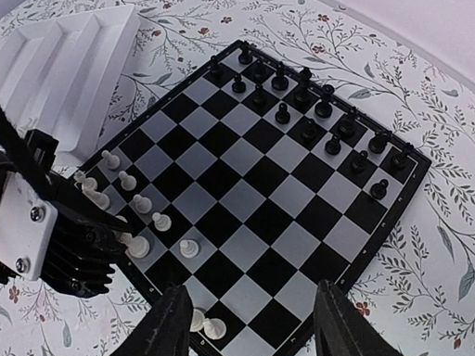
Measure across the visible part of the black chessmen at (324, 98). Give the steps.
Real size ≈ 3.5 cm
Opposite edges: (323, 118), (326, 85)
Size in pixels = √((326 - 323)² + (118 - 85)²) = 33 px
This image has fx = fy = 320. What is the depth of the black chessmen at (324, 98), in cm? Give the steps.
Distance = focal length · real size / size in pixels = 320 · 3.5 / 33 = 33.9 cm
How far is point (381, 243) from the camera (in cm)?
25.3
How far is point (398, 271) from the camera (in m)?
0.251
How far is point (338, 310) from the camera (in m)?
0.074
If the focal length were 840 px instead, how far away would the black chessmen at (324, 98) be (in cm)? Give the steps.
Distance = focal length · real size / size in pixels = 840 · 3.5 / 33 = 89.1 cm
